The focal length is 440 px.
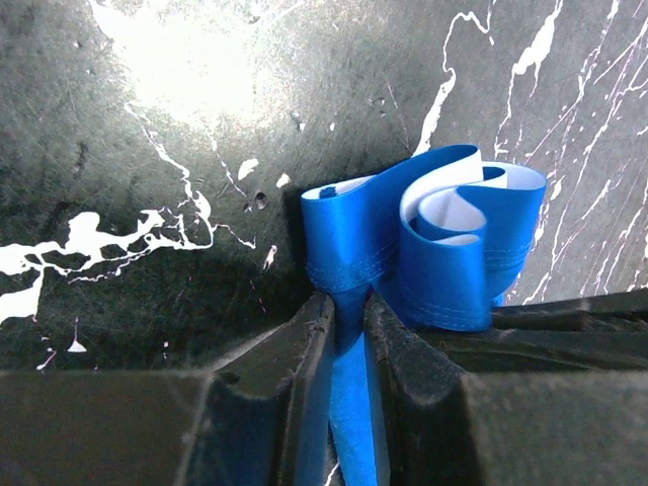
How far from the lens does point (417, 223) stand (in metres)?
0.13

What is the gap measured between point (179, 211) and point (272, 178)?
0.03 meters

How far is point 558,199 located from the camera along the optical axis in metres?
0.21

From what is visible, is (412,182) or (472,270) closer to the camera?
(472,270)

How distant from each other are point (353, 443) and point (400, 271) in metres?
0.07

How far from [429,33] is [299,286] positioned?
0.307 feet

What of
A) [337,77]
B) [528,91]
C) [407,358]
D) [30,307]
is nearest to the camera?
[407,358]

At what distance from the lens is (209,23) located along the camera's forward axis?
110mm

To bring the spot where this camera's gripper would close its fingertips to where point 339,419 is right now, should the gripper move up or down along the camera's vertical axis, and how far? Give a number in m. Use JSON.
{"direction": "down", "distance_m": 0.045}

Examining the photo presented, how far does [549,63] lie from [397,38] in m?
0.08

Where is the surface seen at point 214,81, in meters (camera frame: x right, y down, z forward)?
(-0.028, -0.041, 0.114)

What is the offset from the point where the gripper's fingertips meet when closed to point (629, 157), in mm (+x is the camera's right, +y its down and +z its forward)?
(160, -66, 79)

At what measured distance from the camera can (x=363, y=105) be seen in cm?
13.8

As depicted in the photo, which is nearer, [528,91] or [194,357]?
[194,357]

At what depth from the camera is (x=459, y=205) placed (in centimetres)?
13.3

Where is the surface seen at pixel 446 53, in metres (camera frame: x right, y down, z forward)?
(0.042, -0.065, 0.148)

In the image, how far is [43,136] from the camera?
101 millimetres

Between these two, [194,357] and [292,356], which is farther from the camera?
[194,357]

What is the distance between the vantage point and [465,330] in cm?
12.3

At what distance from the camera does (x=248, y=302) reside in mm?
139

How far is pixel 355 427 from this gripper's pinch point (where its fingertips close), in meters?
0.05

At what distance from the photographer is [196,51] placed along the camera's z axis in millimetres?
111

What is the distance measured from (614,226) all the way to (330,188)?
0.20 metres

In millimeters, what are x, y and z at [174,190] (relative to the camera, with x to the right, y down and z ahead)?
(-39, -14, 118)

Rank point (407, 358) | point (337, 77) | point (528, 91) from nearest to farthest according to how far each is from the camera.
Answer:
point (407, 358), point (337, 77), point (528, 91)

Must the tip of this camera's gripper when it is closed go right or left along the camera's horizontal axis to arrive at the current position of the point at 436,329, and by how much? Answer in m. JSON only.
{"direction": "right", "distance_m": 0.025}

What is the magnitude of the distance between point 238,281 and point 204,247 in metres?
0.02
